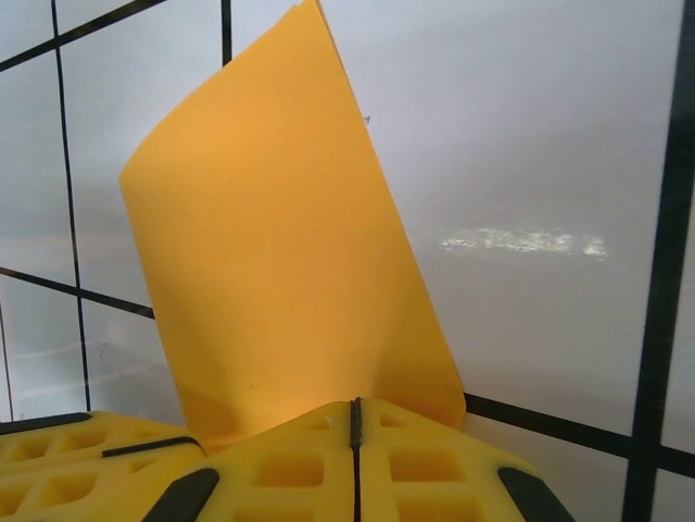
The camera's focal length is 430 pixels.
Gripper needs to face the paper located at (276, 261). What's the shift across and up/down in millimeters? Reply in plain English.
Before approaching the paper located at (276, 261), the arm must first move 21 mm to the left and 23 mm up.

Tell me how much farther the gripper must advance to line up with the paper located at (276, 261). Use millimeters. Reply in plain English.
Moving straight along its axis, the tool tip reaches the level of the paper located at (276, 261) after 33 mm.

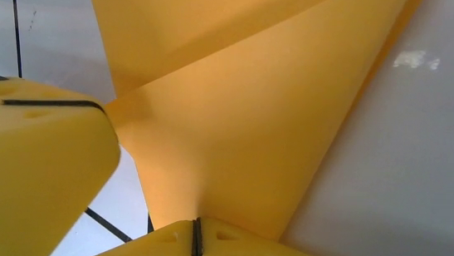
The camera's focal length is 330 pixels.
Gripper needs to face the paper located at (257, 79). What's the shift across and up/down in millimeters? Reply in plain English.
Before approaching the paper located at (257, 79), the arm must first move 13 mm to the right and 47 mm up.

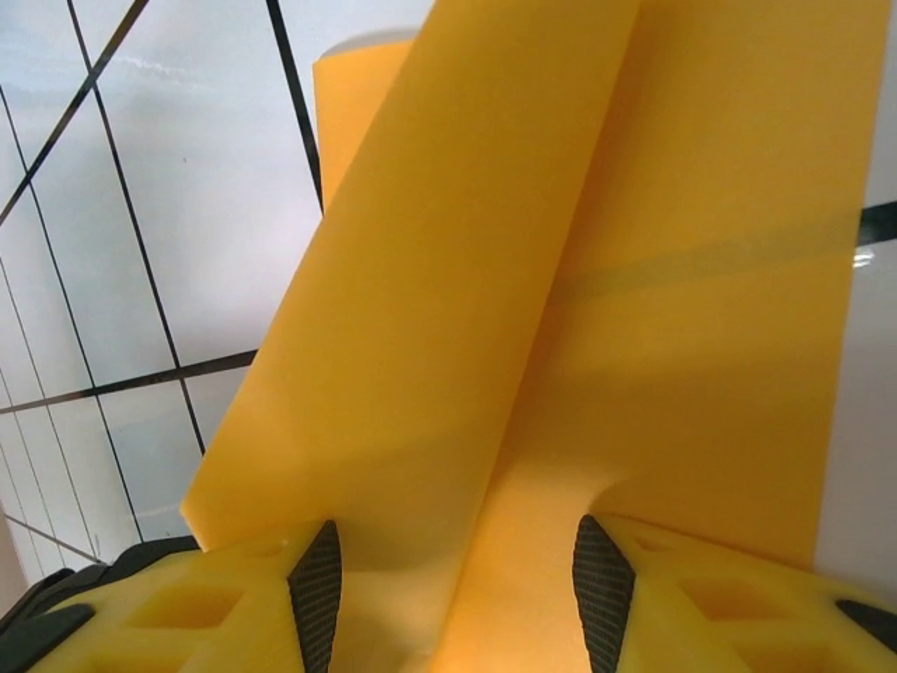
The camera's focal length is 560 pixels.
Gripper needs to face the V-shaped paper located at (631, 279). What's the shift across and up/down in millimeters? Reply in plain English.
Before approaching the V-shaped paper located at (631, 279), the arm must first move 24 mm to the right and 45 mm up.

